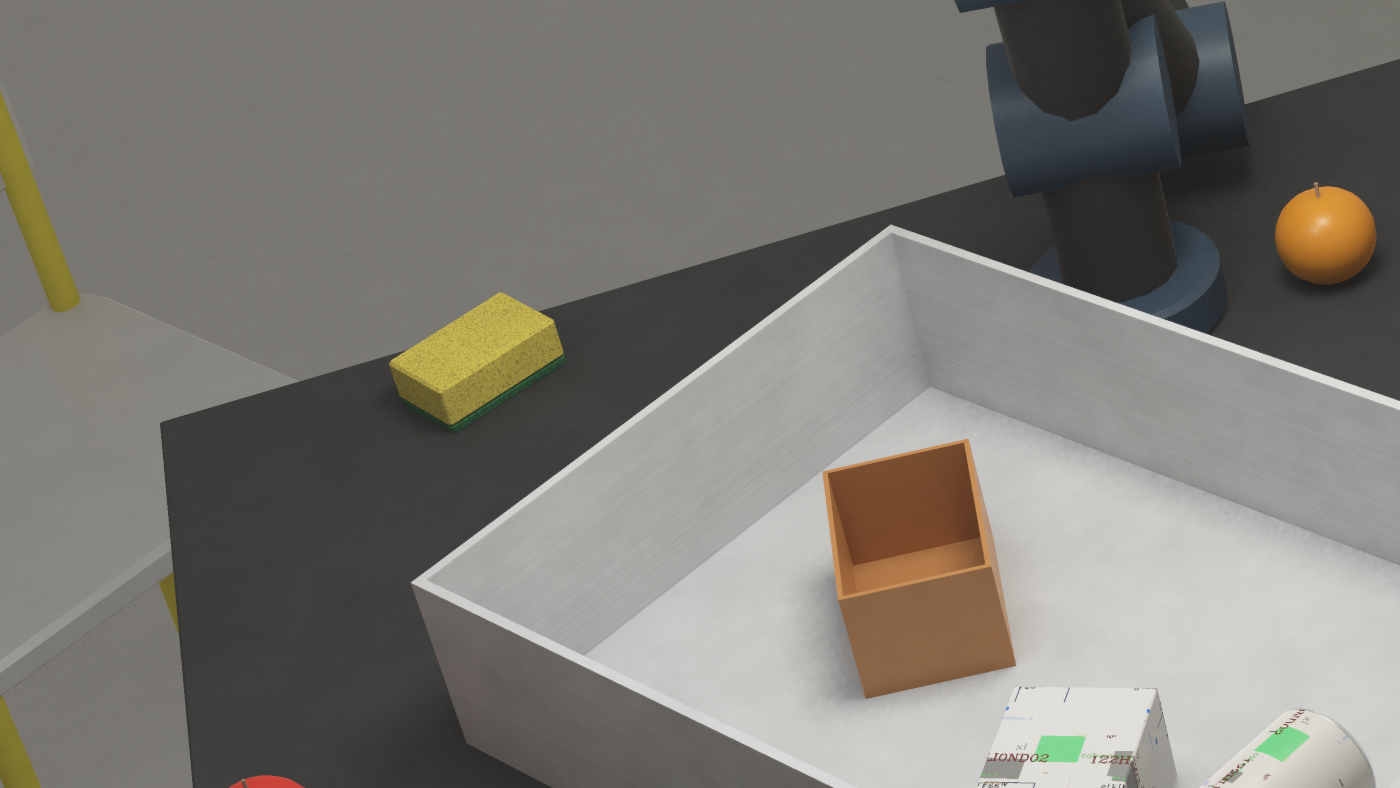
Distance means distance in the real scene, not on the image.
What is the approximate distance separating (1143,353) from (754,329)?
9.34 inches

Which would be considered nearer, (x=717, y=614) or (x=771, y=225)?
(x=717, y=614)

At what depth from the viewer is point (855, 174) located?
180.81 inches

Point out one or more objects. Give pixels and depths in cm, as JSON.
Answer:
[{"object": "sponge", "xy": [477, 362], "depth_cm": 273.4}]

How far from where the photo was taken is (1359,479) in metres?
2.370

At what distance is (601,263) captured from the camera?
14.984 ft

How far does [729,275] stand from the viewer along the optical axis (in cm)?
281.5

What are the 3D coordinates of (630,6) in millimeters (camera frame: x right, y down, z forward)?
(-83, -462, 5030)

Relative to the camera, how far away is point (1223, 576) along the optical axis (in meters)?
2.417

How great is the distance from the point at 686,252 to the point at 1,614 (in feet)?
4.175

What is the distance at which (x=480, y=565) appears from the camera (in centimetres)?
242.3

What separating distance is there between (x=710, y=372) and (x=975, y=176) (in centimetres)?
205.4

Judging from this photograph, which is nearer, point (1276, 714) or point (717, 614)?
point (1276, 714)

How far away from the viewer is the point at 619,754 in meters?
2.322

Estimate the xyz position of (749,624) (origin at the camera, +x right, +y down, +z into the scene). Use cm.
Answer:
(2.9, 13.6, 248.8)

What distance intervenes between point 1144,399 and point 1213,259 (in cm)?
18.1

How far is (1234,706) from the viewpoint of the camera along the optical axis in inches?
91.37

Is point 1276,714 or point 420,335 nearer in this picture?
point 1276,714
